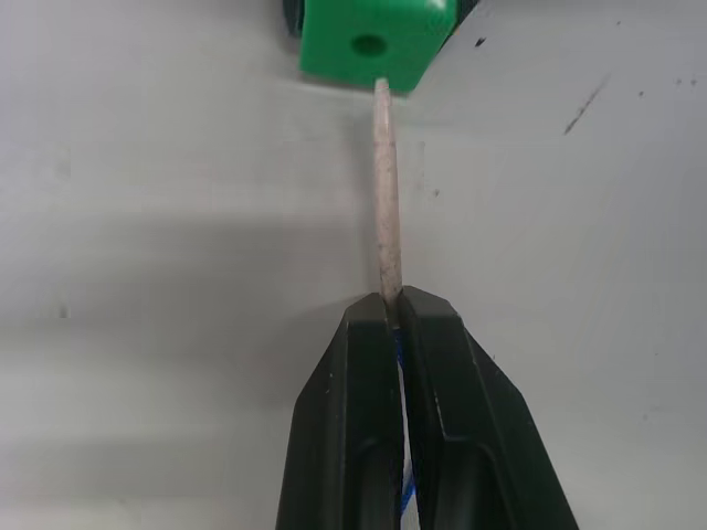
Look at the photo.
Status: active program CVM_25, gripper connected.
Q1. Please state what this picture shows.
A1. The picture shows a black gripper holding a thin, pale, stick-like object that points towards a green block on a light grey surface.

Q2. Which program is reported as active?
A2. The active program is CVM_25.

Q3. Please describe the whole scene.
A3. Two dark gripper jaws extend from the bottom of the view and hold a slender, pale stick-like object. Beyond its tip, at the top of the view, is a green block with a round dark spot or hole on its face. The light grey surface beneath bears soft shadows and a few dark marks.

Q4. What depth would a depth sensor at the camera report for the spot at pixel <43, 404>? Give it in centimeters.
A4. ~9.4 cm

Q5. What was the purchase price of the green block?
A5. The photo cannot show its price.

